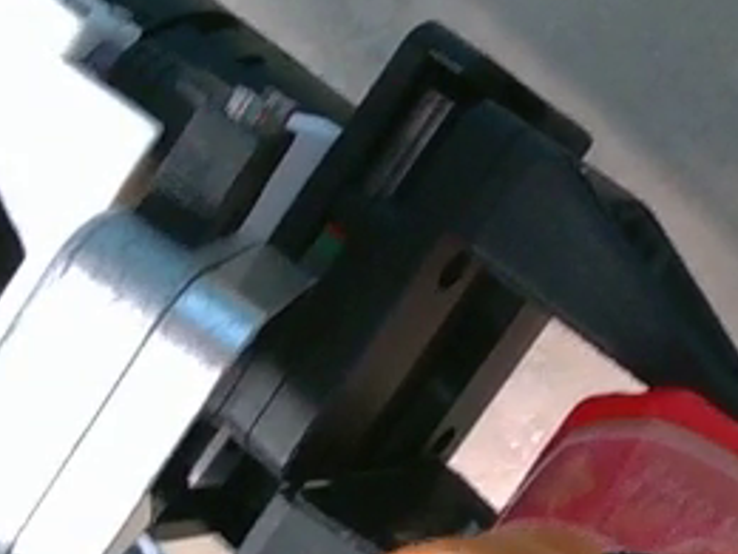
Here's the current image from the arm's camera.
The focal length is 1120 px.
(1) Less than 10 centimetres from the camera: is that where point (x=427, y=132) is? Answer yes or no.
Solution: no
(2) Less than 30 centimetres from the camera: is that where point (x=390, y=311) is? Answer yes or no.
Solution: yes
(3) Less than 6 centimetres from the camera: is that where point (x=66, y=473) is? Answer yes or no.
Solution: no
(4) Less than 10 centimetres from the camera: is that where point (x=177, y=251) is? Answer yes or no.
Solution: no
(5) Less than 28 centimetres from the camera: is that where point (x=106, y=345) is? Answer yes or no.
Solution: yes
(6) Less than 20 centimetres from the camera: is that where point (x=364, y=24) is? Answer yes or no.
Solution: no
